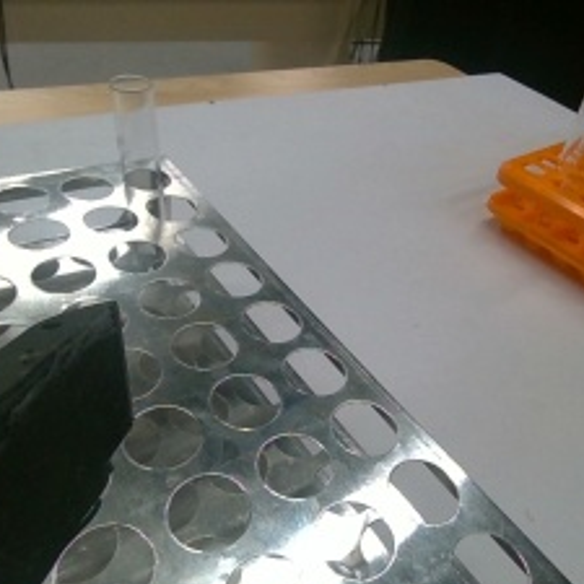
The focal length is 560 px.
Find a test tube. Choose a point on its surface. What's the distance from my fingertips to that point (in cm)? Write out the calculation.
Where the fingertips would meet: at (396, 343), depth: about 11.2 cm
Test tube: at (133, 86), depth: about 20.0 cm
Forward = object depth - fingertip depth = 20.0 - 11.2 = 8.8 cm
Right of the fingertips: about -8.5 cm
Down from the fingertips: about -8.6 cm
Straight-line distance = sqrt(forward^2 + right^2 + down^2) = sqrt(8.8^2 + (-8.5)^2 + (-8.6)^2) = 15.0 cm
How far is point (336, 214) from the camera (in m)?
0.372
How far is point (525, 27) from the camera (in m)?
1.331
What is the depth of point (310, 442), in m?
0.144
